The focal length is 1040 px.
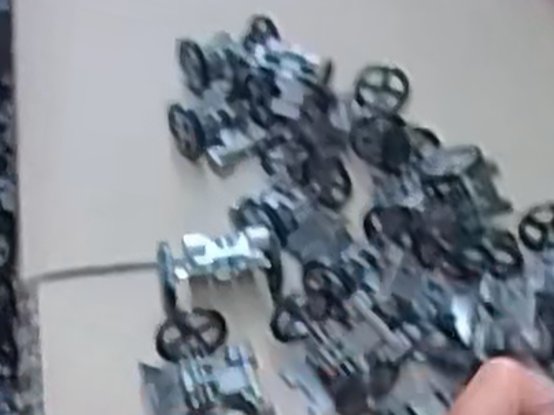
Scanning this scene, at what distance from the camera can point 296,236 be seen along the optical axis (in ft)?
1.475

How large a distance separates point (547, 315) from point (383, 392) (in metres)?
0.072

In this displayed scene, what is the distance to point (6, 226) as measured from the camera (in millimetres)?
643

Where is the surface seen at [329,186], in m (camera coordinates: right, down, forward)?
(0.023, -0.009, 0.458)

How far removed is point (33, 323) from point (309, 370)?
0.111 m

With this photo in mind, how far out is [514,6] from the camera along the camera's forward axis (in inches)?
23.91

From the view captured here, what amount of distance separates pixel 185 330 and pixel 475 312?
0.111 m

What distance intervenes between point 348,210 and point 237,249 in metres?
0.070

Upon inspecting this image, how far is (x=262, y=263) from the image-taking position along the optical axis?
418 millimetres

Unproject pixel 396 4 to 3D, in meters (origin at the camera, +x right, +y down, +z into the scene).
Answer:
(0.074, -0.124, 0.639)

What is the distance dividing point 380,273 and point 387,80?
0.402 feet

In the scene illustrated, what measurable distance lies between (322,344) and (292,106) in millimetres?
132

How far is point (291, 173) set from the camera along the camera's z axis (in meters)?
0.470

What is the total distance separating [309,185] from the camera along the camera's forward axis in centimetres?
45.9

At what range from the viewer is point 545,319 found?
0.393m

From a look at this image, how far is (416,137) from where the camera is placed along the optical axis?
1.550 ft

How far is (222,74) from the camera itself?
0.532 m

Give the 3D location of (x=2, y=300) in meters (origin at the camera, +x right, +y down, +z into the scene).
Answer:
(-0.163, 0.056, 0.627)
